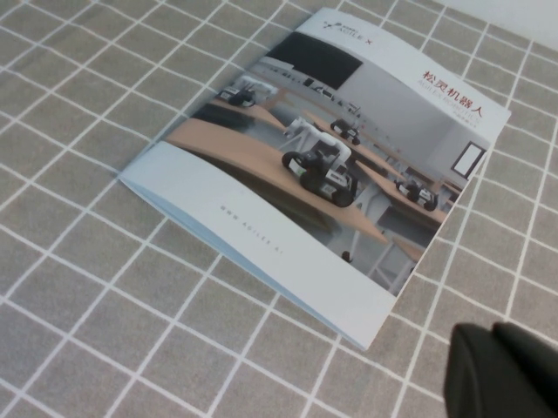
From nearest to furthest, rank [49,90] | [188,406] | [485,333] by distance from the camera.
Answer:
[485,333], [188,406], [49,90]

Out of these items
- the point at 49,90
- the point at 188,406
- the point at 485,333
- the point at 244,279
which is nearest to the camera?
the point at 485,333

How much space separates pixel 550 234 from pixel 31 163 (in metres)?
0.399

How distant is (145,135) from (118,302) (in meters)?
0.144

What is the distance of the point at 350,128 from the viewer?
0.441 m

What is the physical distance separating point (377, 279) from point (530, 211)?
0.516 ft

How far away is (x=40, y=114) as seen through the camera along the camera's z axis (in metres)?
0.415

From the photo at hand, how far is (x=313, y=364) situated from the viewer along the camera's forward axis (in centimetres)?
33.3

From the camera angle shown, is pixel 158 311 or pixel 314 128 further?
pixel 314 128

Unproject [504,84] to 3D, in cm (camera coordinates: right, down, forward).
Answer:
(22.2, -13.4, 52.4)

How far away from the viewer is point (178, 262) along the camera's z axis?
0.359 m

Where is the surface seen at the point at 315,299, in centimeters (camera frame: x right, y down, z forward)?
(2.5, 5.3, 35.5)

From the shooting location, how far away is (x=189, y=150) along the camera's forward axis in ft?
1.311

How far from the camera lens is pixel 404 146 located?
0.446 m

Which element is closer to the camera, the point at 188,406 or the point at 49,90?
the point at 188,406

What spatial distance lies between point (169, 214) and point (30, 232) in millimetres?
91

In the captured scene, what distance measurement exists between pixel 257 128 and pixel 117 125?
111 mm

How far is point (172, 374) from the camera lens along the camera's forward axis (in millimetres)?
317

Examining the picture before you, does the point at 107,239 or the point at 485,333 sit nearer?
the point at 485,333

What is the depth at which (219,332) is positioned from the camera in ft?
1.101

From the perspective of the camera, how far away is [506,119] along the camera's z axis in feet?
1.620

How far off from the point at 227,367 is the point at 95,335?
8.3cm

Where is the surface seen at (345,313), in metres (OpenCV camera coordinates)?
(0.045, 0.062, 0.353)
